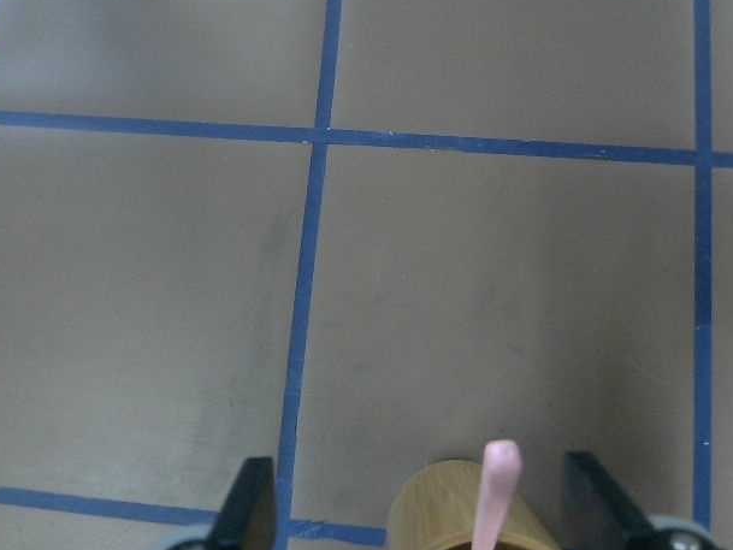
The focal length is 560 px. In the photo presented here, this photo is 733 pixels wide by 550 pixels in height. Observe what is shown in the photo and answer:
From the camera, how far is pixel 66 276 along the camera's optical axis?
1.171ft

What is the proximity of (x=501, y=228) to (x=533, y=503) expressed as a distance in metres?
0.161

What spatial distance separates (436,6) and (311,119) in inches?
4.34

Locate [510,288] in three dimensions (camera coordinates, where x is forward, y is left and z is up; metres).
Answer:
(0.335, -0.087, -0.008)

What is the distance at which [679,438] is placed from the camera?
31.7 centimetres

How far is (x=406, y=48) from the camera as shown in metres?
0.359

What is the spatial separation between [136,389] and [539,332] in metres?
0.246

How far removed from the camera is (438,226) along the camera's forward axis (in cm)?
34.3

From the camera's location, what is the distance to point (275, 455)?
333mm

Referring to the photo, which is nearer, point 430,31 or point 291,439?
point 291,439

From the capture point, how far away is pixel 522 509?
0.263 metres

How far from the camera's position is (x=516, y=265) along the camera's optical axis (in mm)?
336

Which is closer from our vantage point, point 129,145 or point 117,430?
point 117,430

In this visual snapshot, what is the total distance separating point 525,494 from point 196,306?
0.736 feet

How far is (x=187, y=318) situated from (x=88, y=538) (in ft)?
0.465

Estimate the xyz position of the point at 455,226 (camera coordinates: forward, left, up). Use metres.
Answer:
(0.342, -0.055, 0.030)

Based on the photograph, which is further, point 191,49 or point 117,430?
point 191,49

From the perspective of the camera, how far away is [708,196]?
0.333 meters

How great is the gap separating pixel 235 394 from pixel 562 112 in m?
0.265

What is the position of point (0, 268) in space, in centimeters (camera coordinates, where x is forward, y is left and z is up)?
(36.1, 23.5, 0.4)

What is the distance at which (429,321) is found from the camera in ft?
1.102
